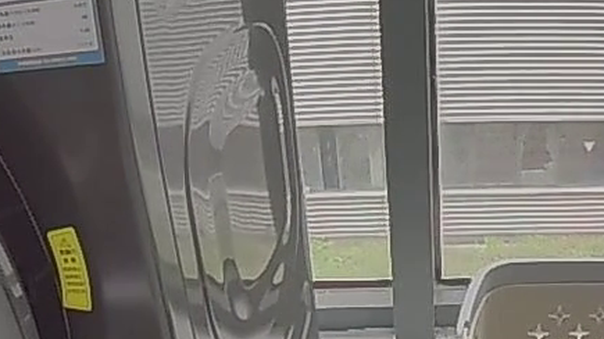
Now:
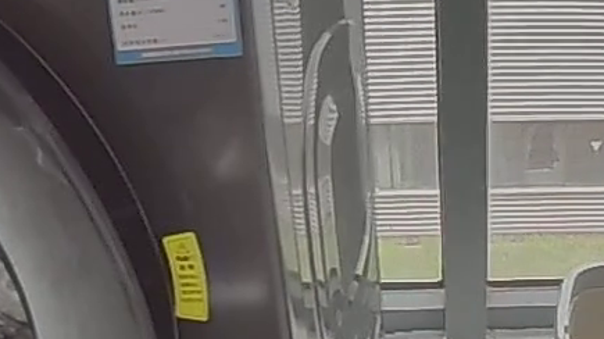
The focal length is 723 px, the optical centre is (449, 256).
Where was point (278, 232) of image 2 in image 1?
[152, 230]
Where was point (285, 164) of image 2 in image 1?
[160, 166]
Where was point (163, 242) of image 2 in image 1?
[47, 237]
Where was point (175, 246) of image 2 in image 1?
[58, 241]
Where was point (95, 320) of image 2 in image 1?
out of view
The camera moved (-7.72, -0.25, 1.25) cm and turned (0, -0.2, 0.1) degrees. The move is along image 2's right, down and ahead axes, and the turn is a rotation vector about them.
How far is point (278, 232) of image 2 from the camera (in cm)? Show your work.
In image 1: (152, 230)
Lens distortion: too large to triangulate
Estimated depth ≈ 38.2 cm
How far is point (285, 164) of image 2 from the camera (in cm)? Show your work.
In image 1: (160, 166)
Lens distortion: too large to triangulate
Estimated depth ≈ 38.7 cm
